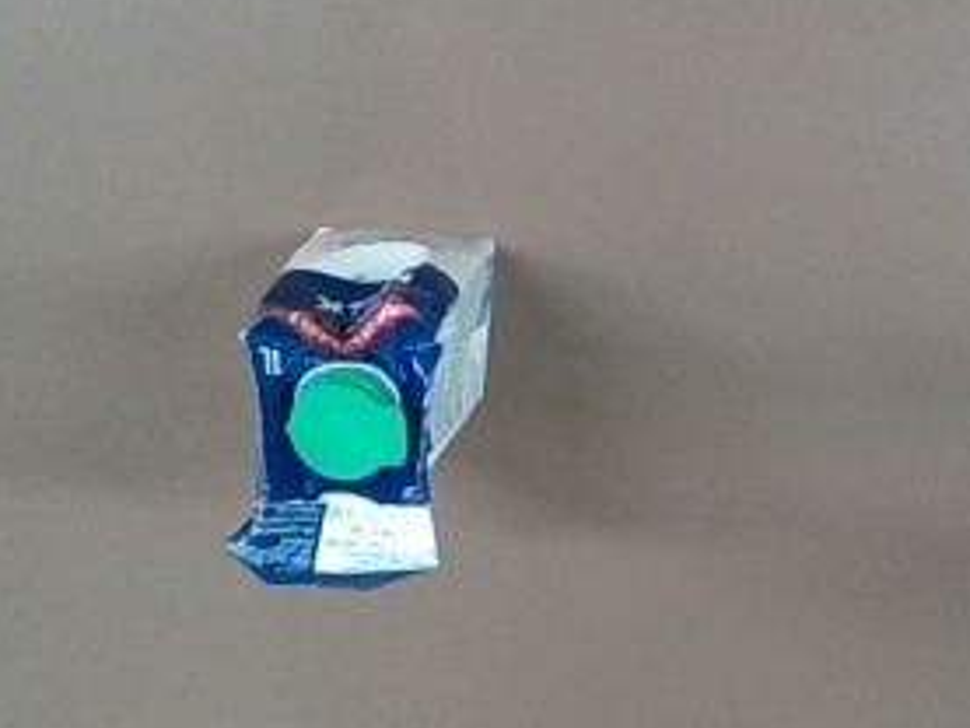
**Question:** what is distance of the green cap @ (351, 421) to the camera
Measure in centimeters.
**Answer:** Estimated at 39.8 cm.

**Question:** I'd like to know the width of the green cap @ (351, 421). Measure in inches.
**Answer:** 1.4 in or so.

